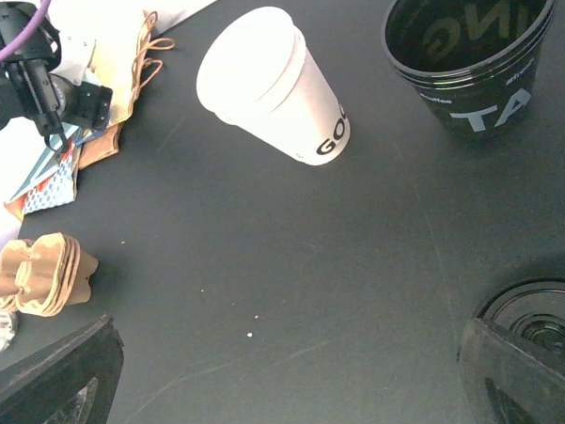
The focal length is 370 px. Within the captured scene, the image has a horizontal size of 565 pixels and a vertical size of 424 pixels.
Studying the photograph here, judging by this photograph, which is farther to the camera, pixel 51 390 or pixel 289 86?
pixel 289 86

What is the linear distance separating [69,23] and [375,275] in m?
0.724

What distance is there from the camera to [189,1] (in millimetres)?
605

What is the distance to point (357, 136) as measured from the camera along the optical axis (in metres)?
0.341

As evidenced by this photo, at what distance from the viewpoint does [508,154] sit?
264 millimetres

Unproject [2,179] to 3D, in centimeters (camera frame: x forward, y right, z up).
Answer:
(74.9, -58.2, 6.8)

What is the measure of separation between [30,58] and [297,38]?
1.102 feet

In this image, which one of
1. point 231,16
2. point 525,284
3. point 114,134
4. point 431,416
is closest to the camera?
point 525,284

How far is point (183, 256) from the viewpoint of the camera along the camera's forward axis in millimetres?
423

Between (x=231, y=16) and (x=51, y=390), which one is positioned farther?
(x=231, y=16)

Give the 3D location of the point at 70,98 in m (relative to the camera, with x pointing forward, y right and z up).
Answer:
(0.474, -0.279, 0.149)

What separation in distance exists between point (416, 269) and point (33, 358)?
0.253 metres

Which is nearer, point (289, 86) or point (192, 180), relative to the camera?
point (289, 86)

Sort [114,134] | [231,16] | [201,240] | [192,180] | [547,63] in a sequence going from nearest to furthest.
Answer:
1. [547,63]
2. [201,240]
3. [192,180]
4. [231,16]
5. [114,134]

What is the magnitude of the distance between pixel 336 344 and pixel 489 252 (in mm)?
132

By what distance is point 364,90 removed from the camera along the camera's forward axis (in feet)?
1.159

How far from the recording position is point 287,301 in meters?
0.329

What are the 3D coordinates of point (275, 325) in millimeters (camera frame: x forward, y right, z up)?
(328, -6, -101)

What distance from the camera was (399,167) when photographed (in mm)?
309

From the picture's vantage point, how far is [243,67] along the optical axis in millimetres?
268

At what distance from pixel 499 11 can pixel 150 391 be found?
453mm

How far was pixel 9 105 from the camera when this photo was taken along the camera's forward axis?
1.266ft

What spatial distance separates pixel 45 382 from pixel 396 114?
1.049 ft
